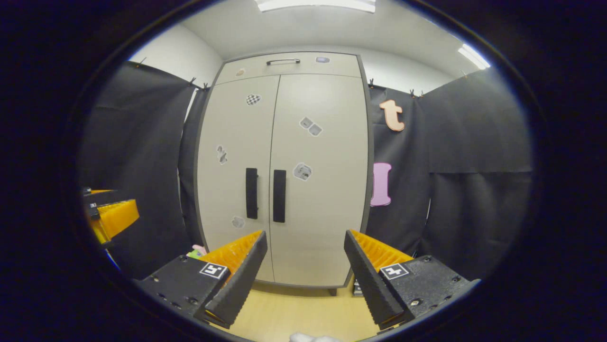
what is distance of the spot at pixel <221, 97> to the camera 16.8 inches
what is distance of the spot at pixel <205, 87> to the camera 39.4 inches
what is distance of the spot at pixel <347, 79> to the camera 14.7 inches
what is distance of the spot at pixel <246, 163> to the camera 17.2 inches
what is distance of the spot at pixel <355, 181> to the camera 15.8 inches
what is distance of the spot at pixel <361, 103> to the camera 14.8 inches
